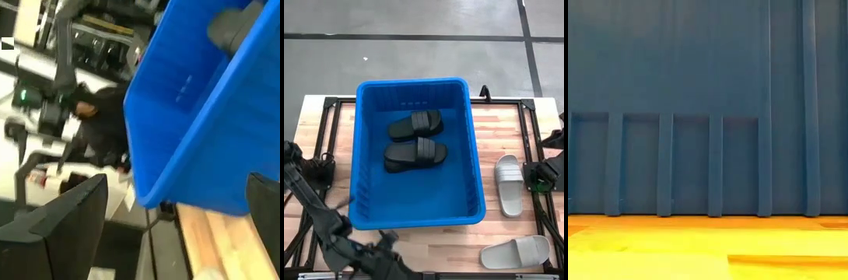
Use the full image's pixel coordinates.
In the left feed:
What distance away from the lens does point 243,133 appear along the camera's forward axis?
0.33 m

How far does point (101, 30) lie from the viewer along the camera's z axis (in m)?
3.14

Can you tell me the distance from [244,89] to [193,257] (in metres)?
0.41

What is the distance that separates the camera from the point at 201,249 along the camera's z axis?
20.84 inches

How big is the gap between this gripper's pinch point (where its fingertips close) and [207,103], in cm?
20.7

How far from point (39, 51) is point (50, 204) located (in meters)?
3.85

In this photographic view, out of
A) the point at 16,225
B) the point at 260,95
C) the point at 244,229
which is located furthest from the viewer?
the point at 244,229

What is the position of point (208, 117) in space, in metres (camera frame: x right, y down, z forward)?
(0.081, -0.027, 0.292)

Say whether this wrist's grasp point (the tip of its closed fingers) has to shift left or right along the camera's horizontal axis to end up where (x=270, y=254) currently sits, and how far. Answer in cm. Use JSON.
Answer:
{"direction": "right", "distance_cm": 2.9}

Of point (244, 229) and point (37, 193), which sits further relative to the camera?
point (37, 193)

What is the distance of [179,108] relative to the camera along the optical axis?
731 millimetres

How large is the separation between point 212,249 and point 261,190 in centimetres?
47.1

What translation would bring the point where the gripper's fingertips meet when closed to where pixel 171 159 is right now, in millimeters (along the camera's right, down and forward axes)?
(26, 8, 229)

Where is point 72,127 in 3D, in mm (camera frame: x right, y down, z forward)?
(-154, -30, 593)

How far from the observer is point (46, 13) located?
323.5 centimetres

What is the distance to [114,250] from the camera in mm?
2372

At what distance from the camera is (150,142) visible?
22.35 inches

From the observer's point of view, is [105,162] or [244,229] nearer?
[244,229]

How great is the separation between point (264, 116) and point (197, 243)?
0.35 m

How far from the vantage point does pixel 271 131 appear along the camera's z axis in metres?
0.34

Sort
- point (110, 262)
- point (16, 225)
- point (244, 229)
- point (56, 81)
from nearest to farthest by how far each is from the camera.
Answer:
point (16, 225) → point (244, 229) → point (56, 81) → point (110, 262)

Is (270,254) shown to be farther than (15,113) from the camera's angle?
No

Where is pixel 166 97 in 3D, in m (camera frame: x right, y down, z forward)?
(0.077, -0.120, 0.711)

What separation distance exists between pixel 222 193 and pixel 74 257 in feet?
1.17

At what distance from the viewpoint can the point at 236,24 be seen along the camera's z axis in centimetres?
44.5

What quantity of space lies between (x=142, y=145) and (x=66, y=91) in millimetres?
238

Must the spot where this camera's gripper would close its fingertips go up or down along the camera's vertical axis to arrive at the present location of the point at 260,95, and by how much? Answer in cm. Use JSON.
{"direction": "up", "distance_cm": 7.4}
